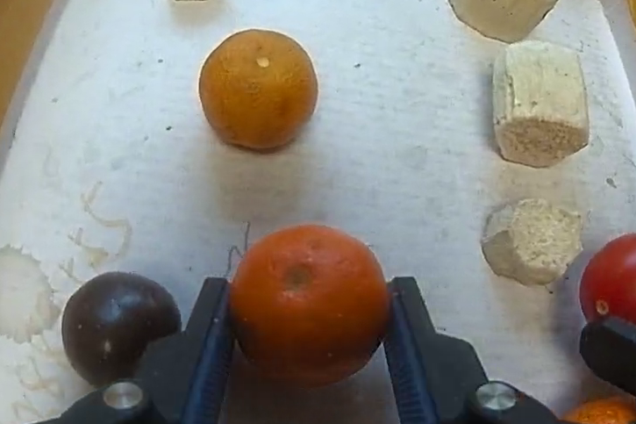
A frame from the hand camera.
- With col = 1 - int(2 * x / width), which index would the red fruit @ [632, 279] get, column 0 or column 1?
- column 0
- Reading across the image the way English is read, which one comes earlier, the red fruit @ [632, 279] or the orange @ [306, 291]?
- the orange
